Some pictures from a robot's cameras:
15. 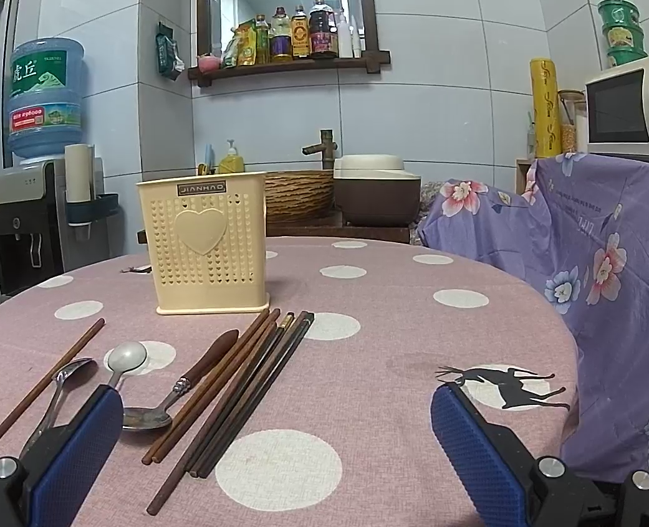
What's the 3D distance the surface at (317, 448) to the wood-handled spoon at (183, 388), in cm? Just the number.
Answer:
11.4
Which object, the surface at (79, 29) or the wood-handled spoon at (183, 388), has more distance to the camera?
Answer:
surface at (79, 29)
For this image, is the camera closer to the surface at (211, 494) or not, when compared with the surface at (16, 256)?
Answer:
yes
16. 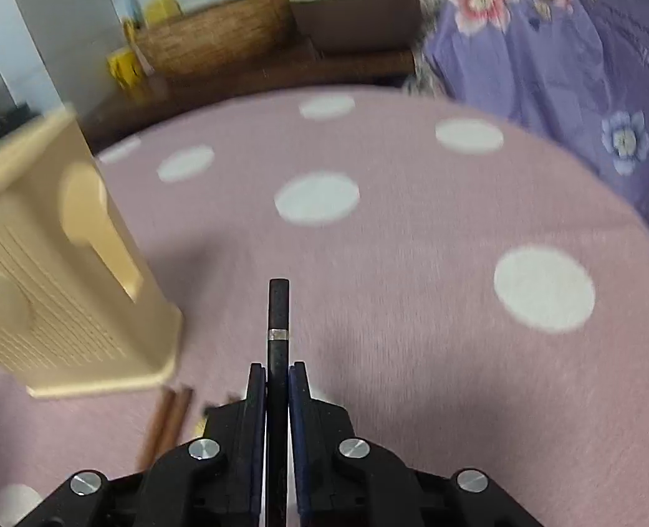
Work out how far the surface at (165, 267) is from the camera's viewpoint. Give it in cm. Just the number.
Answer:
28.7
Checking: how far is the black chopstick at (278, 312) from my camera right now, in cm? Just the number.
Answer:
13.2
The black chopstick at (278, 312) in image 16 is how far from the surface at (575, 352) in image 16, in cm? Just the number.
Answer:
16.9
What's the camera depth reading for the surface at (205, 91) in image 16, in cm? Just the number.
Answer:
65.7
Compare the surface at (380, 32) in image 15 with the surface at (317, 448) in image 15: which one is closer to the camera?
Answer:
surface at (317, 448) in image 15
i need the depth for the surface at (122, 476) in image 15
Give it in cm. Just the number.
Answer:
16.9
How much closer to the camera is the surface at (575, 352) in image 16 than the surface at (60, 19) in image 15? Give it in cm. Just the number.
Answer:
77.6
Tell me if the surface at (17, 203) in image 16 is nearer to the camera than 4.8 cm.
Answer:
no
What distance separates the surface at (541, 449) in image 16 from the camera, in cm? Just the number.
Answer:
14.8
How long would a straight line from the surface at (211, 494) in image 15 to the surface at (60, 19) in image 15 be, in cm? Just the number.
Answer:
158.3
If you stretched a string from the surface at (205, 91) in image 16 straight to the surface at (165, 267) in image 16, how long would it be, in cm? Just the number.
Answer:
50.8
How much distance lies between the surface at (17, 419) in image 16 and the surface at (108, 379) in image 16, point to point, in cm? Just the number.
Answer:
10.0
